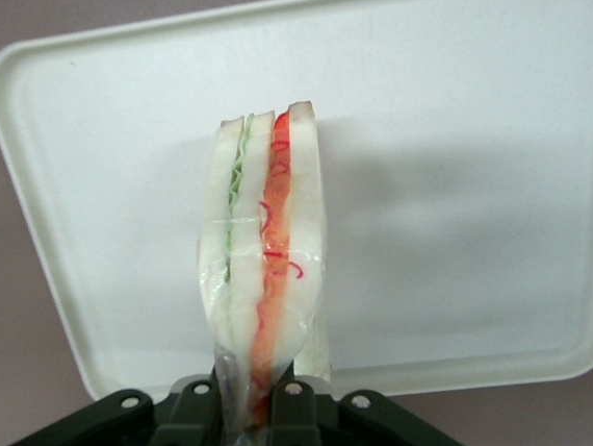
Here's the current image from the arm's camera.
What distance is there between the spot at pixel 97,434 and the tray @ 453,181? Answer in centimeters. 23.3 centimeters
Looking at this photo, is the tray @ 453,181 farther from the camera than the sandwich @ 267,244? yes
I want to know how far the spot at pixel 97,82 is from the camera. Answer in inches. 9.7 inches
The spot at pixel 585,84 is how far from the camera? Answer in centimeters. 24.0 centimeters
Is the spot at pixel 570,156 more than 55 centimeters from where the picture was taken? no
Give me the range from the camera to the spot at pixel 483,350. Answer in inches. 11.6 inches
